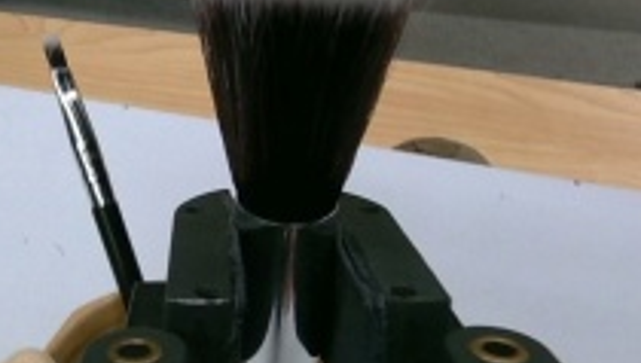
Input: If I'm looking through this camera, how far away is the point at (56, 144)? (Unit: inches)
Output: 11.6in.
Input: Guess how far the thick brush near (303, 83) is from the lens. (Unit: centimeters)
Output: 7.5cm.
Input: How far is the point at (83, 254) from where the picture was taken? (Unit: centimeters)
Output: 24.8cm.
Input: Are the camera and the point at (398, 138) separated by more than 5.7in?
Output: Yes.
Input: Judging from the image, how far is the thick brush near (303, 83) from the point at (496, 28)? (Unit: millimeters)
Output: 1535mm.
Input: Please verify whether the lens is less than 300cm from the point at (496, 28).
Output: Yes.
